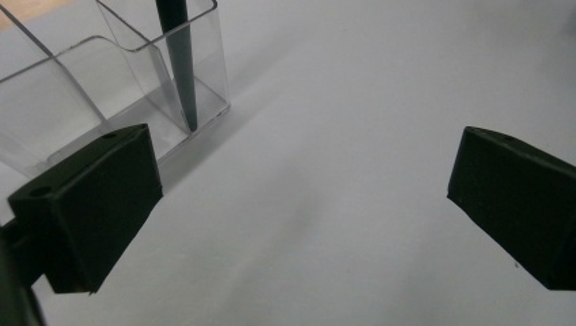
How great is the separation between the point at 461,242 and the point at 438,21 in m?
0.24

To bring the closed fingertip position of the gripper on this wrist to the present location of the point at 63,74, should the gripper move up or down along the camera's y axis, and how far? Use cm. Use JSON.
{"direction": "up", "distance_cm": 3.2}

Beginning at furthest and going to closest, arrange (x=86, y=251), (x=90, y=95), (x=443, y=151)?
(x=443, y=151) > (x=90, y=95) > (x=86, y=251)

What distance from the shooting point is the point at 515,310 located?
0.17 m

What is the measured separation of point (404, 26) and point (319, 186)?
0.21 meters

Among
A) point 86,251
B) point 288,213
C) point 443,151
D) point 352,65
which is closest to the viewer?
point 86,251

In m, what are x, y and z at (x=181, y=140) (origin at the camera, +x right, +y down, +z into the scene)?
(-0.078, -0.017, 0.215)

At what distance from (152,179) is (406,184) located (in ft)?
0.58

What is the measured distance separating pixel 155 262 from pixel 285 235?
80 millimetres

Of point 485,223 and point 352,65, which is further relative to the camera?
point 352,65

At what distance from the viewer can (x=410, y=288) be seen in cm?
17.6

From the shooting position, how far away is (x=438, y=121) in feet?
0.79

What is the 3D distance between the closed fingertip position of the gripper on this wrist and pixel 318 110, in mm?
140

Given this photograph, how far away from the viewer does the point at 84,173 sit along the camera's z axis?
6.2 cm

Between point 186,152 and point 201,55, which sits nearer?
point 201,55

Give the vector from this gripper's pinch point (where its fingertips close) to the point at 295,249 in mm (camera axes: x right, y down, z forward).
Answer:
(0, 58, 77)

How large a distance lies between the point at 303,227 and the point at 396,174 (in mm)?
80

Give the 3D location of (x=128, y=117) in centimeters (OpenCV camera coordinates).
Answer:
(-8.9, -2.6, 16.4)

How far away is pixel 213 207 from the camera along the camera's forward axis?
195 mm

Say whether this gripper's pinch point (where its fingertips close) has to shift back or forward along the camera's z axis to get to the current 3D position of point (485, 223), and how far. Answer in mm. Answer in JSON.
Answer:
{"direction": "back", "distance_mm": 27}

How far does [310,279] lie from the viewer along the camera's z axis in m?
0.18

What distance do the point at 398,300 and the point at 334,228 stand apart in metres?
0.06

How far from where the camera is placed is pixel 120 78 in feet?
0.47

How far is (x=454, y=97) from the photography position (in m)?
0.26

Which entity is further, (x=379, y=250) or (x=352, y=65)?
(x=352, y=65)

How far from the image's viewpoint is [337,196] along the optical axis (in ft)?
0.67

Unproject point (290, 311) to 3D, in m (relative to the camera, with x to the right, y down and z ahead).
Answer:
(0.001, 0.084, 0.167)
